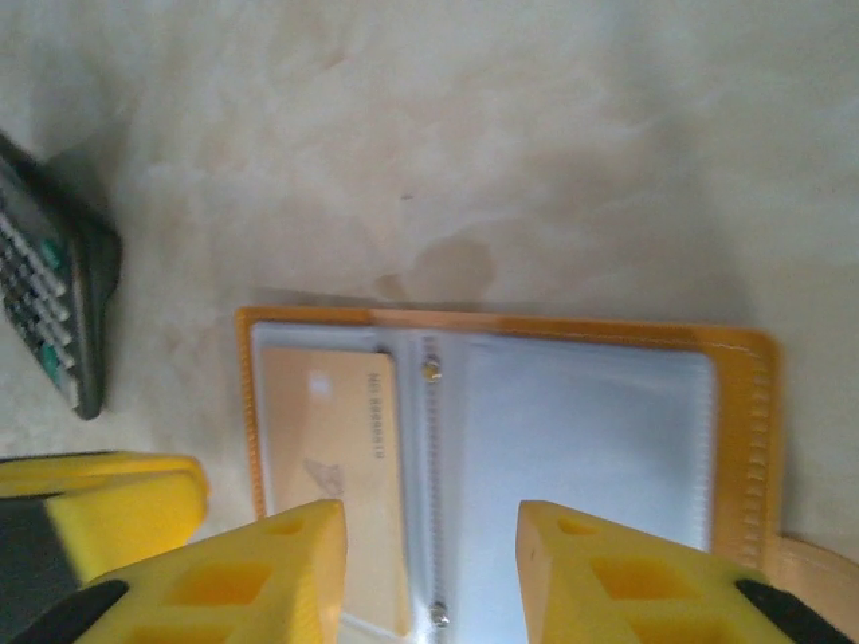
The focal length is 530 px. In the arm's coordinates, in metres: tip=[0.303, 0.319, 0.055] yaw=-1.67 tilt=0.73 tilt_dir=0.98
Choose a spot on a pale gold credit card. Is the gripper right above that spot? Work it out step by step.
Pale gold credit card: pixel (329, 442)
Spot straight below the gripper: (532, 462)
Error right in the picture: about -0.067 m
Error up in the picture: about -0.009 m (measured in the arm's xy plane; from this camera angle, the point appears above the landing spot)
Picture right, in the arm's axes = (cos(yaw), sin(yaw)) = (cos(-1.67), sin(-1.67)) = (-0.099, -0.995)
Picture up, in the arm's axes = (-sin(yaw), cos(yaw)) = (0.995, -0.099)
Move = error right * picture right + error up * picture up = -0.067 * (-0.099, -0.995) + (-0.009) * (0.995, -0.099) = (-0.002, 0.068) m
New position = tip + move = (0.303, 0.319) + (-0.002, 0.068) = (0.301, 0.387) m
Distance to move = sqrt((-0.002)^2 + 0.068^2) = 0.068 m
Lined up (within 0.02 m)? 0.068 >= 0.02, so no
